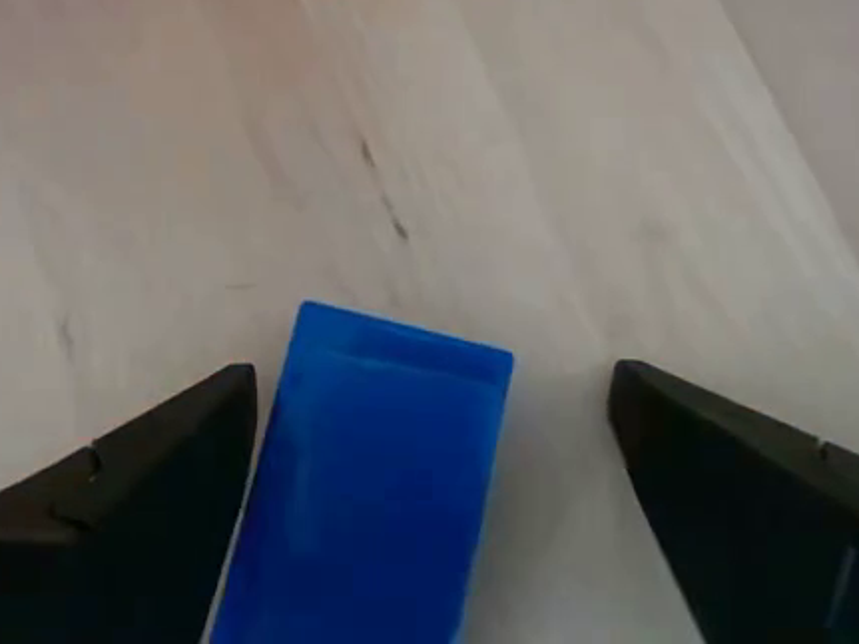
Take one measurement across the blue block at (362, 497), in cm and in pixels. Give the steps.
Physical size ~ 3.3 cm
Edges: (257, 471), (480, 526)
Size in pixels = sqrt((480 - 257)**2 + (526 - 471)**2) = 230 px
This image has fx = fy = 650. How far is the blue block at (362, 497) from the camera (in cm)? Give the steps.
Distance = focal length * physical size / size in pixels = 650 * 3.3 / 230 = 9.3 cm
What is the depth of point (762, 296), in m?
0.11
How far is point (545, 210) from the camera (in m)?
0.12
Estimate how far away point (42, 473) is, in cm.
6.7
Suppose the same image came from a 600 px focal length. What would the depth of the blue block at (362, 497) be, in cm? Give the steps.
Distance = focal length * physical size / size in pixels = 600 * 3.3 / 230 = 8.6 cm
